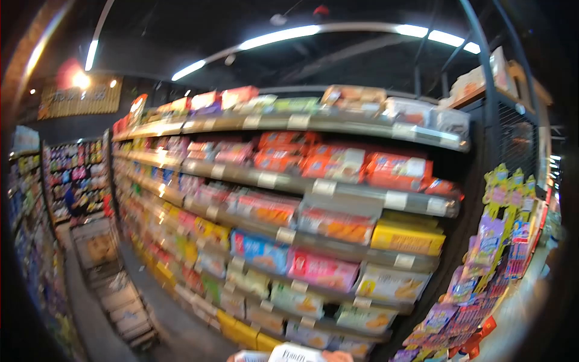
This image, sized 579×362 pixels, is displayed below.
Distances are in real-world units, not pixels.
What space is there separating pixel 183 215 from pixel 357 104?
106.3 cm

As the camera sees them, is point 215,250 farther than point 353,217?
Yes

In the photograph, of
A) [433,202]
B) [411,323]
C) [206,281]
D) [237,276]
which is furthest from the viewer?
[206,281]

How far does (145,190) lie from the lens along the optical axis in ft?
4.177

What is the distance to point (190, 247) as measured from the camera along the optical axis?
1007mm

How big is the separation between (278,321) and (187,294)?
95.9 cm

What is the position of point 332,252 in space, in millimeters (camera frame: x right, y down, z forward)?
(152, 249, 634)

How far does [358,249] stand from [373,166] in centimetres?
29.3

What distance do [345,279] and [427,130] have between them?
0.590m

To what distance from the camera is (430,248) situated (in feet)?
1.507

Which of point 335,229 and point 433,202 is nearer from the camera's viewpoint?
point 433,202

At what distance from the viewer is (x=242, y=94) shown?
1547mm

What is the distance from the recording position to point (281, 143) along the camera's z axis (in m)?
0.678

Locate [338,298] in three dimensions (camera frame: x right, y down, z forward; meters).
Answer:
(0.202, 0.486, 0.658)

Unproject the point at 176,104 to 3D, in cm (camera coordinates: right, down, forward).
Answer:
(-151.7, -105.0, 196.6)

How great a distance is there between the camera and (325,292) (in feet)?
2.186

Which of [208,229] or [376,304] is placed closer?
[376,304]

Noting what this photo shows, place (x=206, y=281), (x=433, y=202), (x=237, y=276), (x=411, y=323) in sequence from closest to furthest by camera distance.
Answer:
(x=433, y=202), (x=411, y=323), (x=237, y=276), (x=206, y=281)

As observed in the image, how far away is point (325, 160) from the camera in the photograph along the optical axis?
1.924ft

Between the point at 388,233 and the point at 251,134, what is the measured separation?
0.747m

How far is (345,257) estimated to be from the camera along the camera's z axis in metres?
0.621

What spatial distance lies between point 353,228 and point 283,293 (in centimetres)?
44.3

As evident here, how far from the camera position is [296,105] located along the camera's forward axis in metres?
0.595
